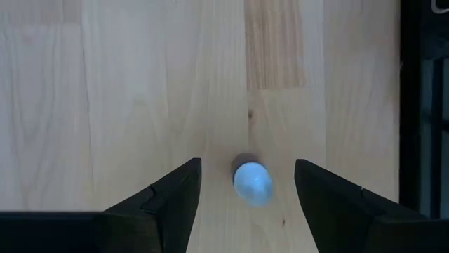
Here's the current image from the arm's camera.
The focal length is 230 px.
Q: Can you tell me the distance from the gripper's fingers to the small white-capped bottle at (252, 180)?
A: 1.0 centimetres
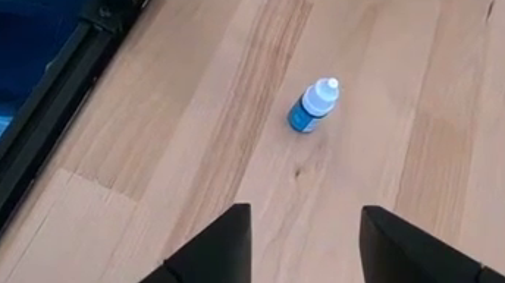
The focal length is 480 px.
Q: Can you tell me the distance from the gripper's fingers to the bottle at (311, 104)?
A: 16.6 centimetres
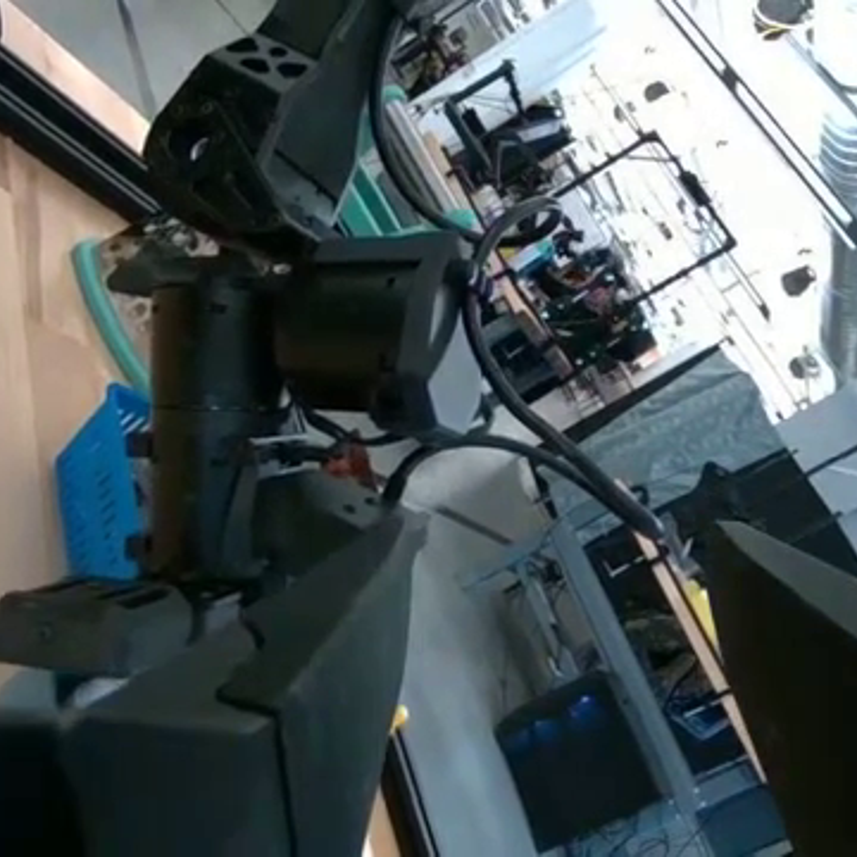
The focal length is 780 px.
Q: Can you tell me the distance from the gripper's fingers to the blue tray at (103, 486)?
A: 33.5 centimetres
